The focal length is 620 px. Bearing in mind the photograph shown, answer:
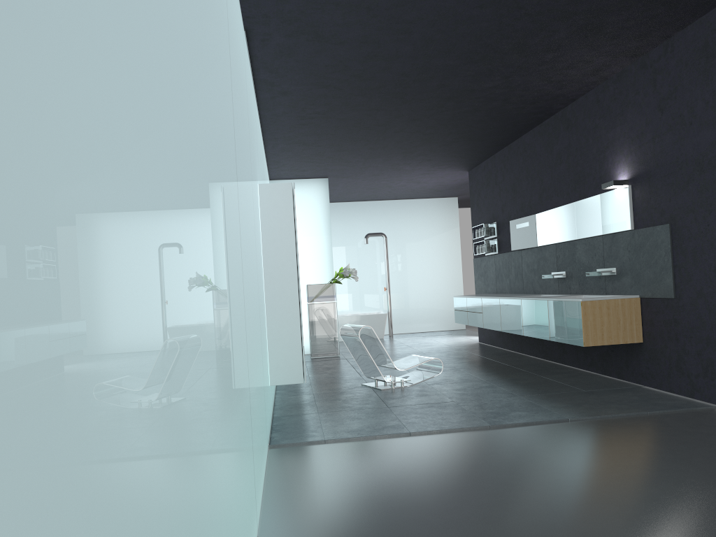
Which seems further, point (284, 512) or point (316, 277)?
point (316, 277)

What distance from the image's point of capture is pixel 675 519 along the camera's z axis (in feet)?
11.3

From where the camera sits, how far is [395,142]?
10.5 meters

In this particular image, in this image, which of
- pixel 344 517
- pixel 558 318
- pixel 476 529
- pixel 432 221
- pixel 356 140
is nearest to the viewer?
pixel 476 529

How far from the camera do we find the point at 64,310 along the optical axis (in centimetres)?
70

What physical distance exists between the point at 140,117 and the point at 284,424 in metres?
5.57

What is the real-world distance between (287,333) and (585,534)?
409 cm

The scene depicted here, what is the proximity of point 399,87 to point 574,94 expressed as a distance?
98.5 inches

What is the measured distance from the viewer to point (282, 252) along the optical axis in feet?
22.3

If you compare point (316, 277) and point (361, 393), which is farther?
point (316, 277)

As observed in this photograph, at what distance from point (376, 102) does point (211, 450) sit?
695cm

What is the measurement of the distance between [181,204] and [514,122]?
8876 mm

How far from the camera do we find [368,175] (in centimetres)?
1341

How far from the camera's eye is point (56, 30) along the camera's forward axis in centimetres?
73

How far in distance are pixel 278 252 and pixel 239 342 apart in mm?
3774

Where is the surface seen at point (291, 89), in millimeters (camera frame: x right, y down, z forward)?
(-792, -2303, 7431)

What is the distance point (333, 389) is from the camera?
852cm

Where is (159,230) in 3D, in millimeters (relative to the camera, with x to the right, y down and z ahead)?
(-407, -106, 1271)

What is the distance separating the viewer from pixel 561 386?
25.2 feet

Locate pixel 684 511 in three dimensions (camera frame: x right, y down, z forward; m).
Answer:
(1.87, 1.32, 3.55)

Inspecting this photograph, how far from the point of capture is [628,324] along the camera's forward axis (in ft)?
23.9

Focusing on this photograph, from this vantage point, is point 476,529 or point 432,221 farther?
point 432,221

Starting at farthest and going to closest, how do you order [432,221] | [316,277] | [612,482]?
[432,221]
[316,277]
[612,482]
